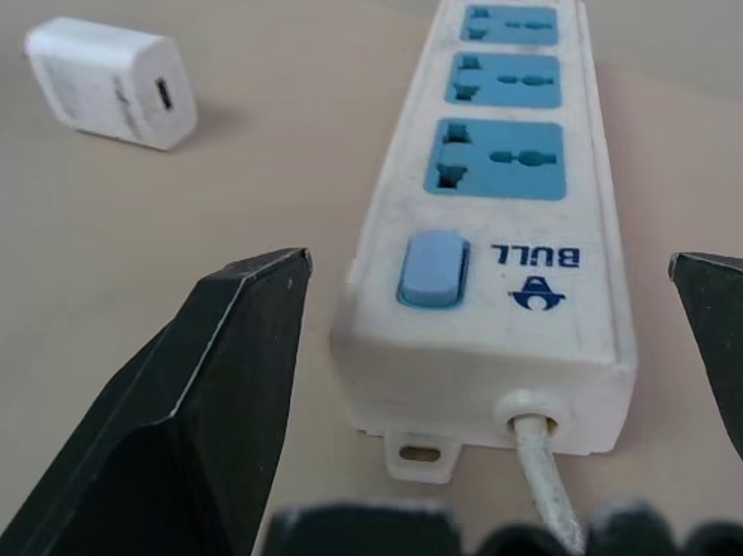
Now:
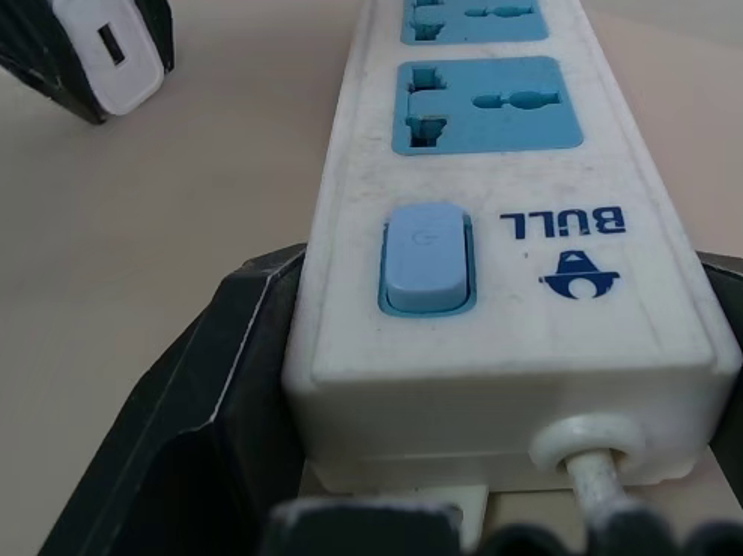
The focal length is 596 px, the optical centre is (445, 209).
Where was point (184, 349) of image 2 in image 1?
on the gripper
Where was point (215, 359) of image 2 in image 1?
on the gripper
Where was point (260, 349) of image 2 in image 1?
on the gripper
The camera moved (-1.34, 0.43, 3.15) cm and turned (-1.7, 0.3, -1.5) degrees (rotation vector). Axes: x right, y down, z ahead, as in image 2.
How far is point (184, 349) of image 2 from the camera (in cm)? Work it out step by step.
Same point in image 1: it moves with the camera, so can't triangulate
Estimated depth ≈ 6.5 cm
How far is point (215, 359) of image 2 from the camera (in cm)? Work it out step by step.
Same point in image 1: it moves with the camera, so can't triangulate
Estimated depth ≈ 6.3 cm
